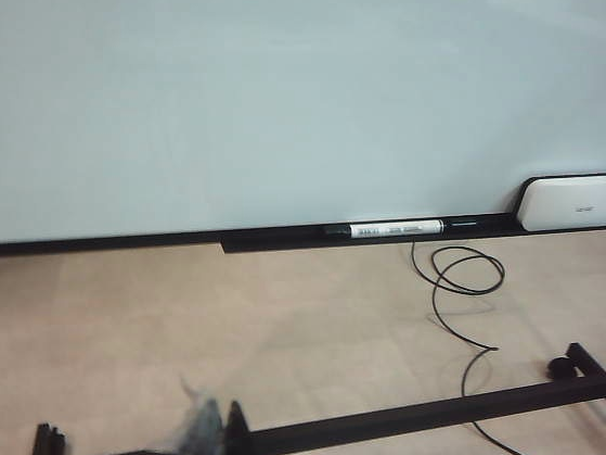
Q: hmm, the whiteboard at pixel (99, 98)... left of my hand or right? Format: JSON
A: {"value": "left"}
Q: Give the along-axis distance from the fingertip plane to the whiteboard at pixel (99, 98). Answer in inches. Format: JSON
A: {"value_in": 13.7}
